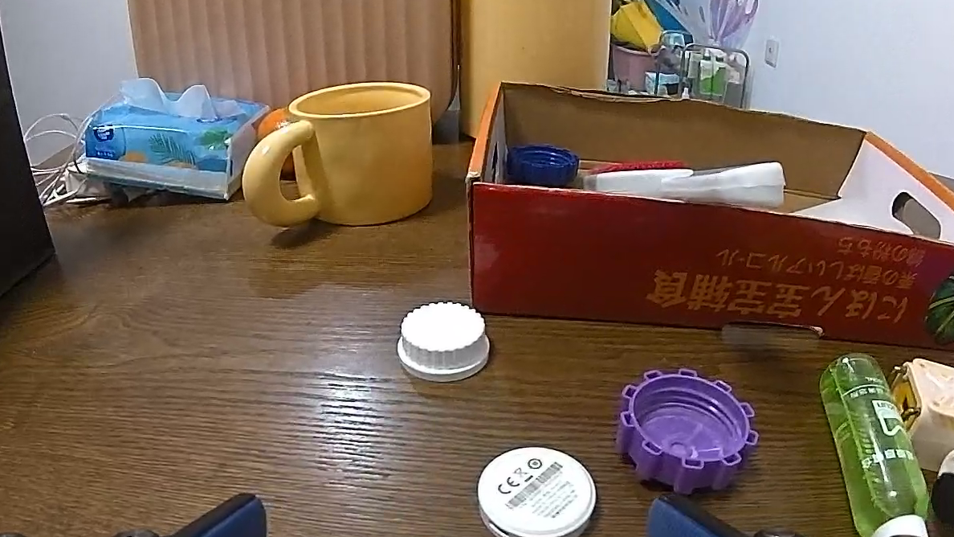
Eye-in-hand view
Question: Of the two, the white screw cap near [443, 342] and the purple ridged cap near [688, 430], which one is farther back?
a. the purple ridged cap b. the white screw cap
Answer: b

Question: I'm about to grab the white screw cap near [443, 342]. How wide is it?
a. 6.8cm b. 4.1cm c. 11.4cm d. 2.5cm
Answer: b

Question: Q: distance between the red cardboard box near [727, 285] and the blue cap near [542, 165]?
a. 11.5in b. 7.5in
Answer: b

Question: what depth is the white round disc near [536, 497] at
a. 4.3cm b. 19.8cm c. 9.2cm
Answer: b

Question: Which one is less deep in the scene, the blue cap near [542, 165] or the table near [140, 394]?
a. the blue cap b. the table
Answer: b

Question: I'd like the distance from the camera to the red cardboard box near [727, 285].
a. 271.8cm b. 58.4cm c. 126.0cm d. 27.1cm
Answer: d

